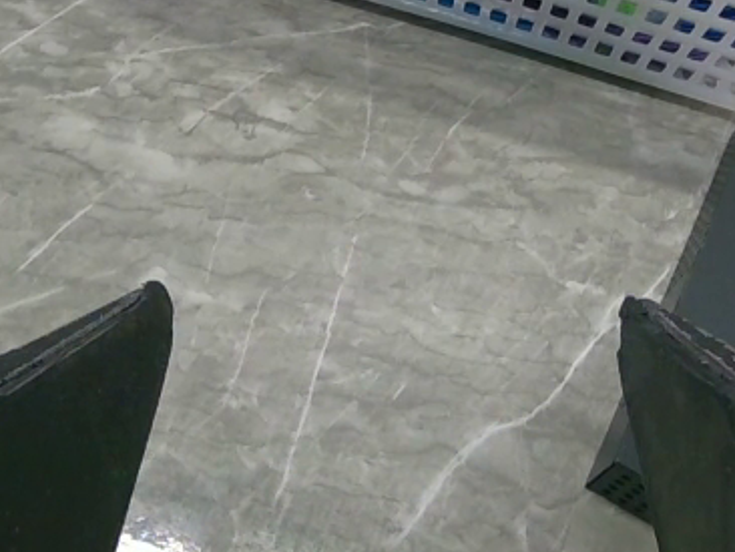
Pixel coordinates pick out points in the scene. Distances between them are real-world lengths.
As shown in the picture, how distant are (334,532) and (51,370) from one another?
0.127 m

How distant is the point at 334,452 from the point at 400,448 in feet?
0.062

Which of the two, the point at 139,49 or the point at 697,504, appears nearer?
the point at 697,504

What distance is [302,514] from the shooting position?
8.58 inches

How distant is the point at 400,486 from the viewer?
0.733ft

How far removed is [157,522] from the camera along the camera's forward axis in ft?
0.703

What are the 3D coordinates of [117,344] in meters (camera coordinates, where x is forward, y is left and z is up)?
(0.128, 0.039, -0.011)

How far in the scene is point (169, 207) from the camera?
262 mm

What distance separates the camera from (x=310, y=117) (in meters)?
0.285

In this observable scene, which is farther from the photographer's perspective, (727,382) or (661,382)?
(661,382)

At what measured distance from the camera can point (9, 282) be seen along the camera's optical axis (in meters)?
0.244

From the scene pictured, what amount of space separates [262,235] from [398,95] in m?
0.080

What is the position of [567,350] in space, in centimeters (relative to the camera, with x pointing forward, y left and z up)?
(24.8, -6.4, -2.3)

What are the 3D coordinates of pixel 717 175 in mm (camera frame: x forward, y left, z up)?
(273, -126, 36)

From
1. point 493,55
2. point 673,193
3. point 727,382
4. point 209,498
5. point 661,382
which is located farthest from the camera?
point 493,55

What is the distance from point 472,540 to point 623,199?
0.133 meters

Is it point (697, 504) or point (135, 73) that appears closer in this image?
point (697, 504)

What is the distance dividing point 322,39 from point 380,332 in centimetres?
12.7

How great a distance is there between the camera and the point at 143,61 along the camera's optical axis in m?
0.291

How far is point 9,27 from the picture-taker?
11.58 inches

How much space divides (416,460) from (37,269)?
128 mm

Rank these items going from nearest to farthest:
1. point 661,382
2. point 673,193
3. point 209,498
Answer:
1. point 661,382
2. point 209,498
3. point 673,193

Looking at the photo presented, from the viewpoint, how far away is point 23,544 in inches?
3.99
